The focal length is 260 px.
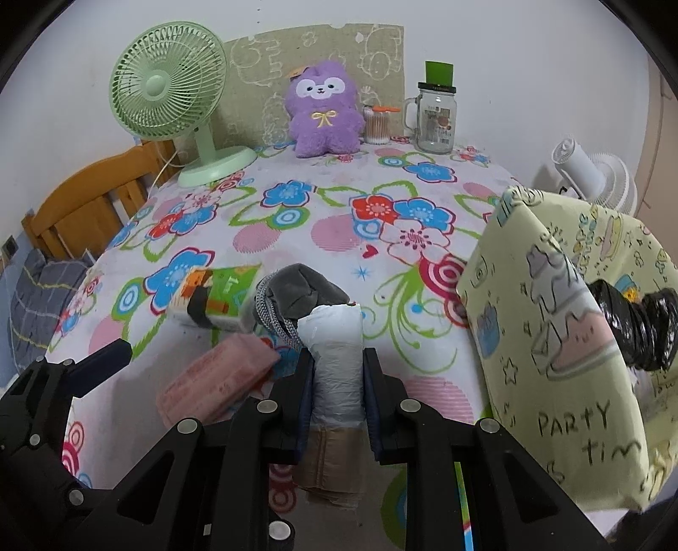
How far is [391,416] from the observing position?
7.4 cm

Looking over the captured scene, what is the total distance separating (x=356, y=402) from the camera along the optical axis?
99 millimetres

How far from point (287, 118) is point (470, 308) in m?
0.548

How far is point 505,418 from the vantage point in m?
0.102

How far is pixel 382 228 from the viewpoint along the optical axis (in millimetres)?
252

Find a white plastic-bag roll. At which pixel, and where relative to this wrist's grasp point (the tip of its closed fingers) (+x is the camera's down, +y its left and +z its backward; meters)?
[335,352], offset (-0.010, 0.002, 0.019)

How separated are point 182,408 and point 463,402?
0.173 metres

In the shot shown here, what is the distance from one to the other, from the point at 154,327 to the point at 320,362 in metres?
0.173

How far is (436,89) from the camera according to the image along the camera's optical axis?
1.077ft

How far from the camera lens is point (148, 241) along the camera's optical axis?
28.5 centimetres

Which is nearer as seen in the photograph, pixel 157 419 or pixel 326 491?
pixel 326 491

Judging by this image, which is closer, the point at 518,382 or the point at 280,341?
the point at 518,382

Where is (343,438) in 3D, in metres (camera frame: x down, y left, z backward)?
(0.057, -0.003, -0.089)

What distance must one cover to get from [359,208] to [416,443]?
0.260m

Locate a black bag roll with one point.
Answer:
[636,326]

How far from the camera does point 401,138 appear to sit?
0.495m

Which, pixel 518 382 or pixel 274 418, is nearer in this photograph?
pixel 274 418

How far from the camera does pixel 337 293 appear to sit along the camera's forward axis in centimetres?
15.1

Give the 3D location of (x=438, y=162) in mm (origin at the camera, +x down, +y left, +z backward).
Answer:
(-222, -175, -388)
